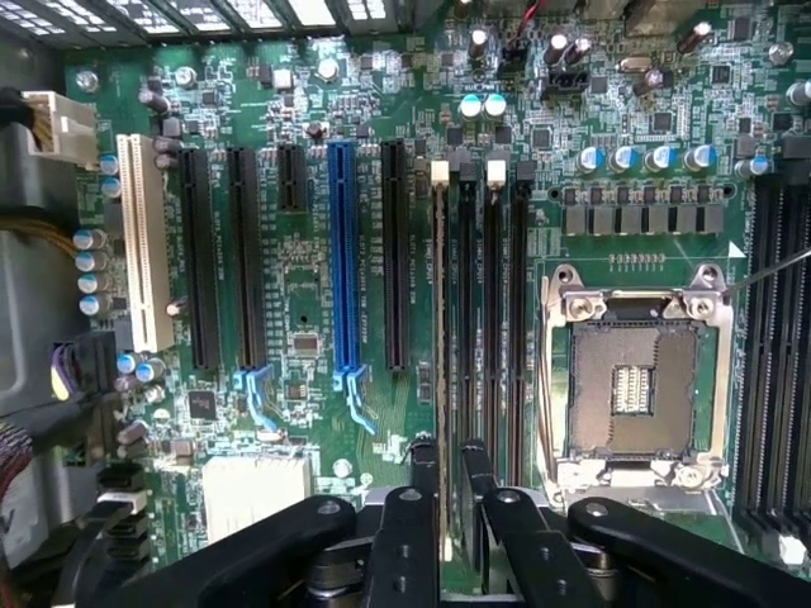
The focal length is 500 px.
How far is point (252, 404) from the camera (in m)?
0.200
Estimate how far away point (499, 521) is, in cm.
9.7
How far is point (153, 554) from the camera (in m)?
0.228
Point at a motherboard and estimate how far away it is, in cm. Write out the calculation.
Location: (485, 224)
Edges: (81, 301), (799, 293)
Span in the image = sqrt((799 - 81)**2 + (301 - 293)**2) = 718 px
Real span ~ 28.8 cm
Distance from the camera = focal length * real span / span in the image = 500 * 28.8 / 718 = 20.1 cm
